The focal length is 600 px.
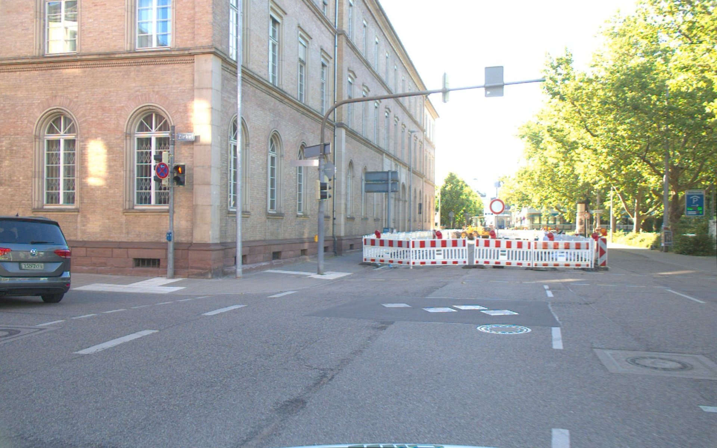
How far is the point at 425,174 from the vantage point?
206 feet

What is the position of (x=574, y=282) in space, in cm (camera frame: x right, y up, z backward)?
(581, -162, -1668)

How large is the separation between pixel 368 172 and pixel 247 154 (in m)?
13.9

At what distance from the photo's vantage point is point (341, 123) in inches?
1119

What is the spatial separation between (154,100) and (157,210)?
2936 millimetres

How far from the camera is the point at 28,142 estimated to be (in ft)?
58.4

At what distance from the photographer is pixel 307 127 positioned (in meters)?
24.6

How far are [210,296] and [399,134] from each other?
109 feet

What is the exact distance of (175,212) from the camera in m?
16.7

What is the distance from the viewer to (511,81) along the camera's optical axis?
18183mm

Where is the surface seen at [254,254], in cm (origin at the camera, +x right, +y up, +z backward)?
(-349, -102, -1924)

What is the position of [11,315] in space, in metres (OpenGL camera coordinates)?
(-5.73, -1.48, -9.78)

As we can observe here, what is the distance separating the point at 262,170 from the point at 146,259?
4855 mm

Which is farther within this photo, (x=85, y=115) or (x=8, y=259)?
(x=85, y=115)

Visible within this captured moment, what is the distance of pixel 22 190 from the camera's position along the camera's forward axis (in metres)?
17.8

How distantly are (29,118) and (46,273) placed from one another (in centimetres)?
931

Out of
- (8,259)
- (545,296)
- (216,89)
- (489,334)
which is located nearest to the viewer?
(489,334)

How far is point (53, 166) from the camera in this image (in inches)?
703

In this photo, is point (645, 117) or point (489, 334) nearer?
point (489, 334)

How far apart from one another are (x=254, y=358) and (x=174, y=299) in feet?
20.7

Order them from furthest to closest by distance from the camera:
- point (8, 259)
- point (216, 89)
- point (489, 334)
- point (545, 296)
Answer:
point (216, 89) → point (545, 296) → point (8, 259) → point (489, 334)

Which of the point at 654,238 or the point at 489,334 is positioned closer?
the point at 489,334

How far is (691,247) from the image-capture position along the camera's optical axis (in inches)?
1353
